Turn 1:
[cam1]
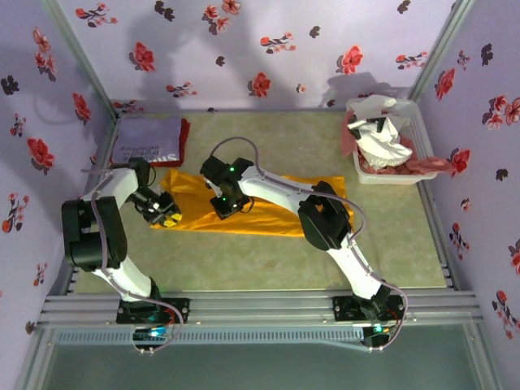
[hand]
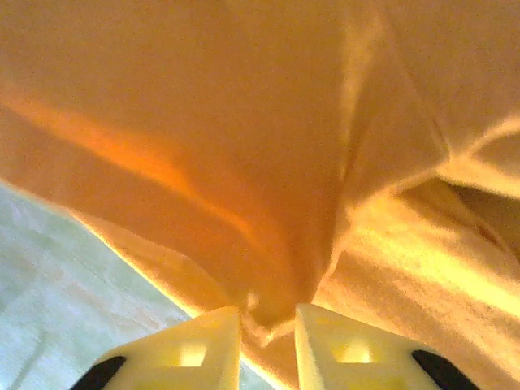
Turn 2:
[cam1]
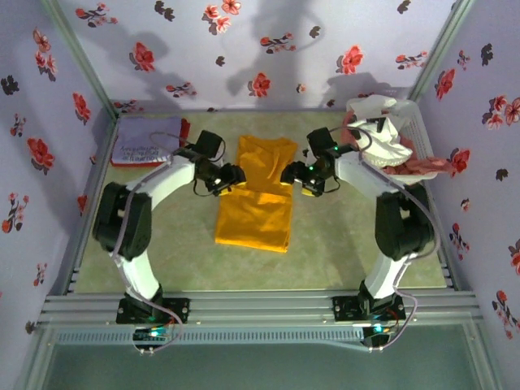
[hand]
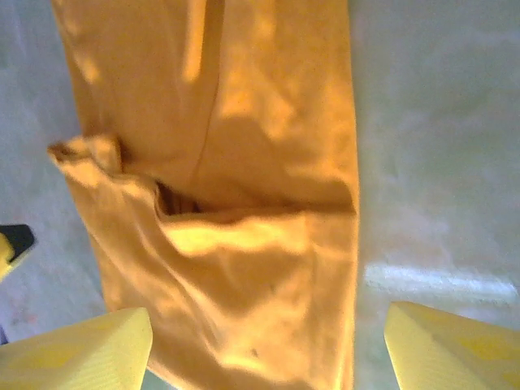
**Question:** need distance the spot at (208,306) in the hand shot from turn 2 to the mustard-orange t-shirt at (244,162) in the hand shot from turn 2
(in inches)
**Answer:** ~4.0 inches

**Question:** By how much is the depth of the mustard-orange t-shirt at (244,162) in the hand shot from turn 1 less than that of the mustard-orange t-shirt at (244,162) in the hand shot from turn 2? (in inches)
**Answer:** 2.2 inches

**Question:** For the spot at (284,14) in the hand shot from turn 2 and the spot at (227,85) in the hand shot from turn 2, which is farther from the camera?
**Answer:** the spot at (227,85) in the hand shot from turn 2

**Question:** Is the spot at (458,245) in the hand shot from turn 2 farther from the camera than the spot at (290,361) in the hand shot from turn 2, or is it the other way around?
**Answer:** the spot at (290,361) in the hand shot from turn 2

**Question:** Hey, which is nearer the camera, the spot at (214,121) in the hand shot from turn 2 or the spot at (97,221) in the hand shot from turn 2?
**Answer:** the spot at (214,121) in the hand shot from turn 2

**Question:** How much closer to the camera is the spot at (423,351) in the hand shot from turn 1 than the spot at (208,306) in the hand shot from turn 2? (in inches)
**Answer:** 5.7 inches

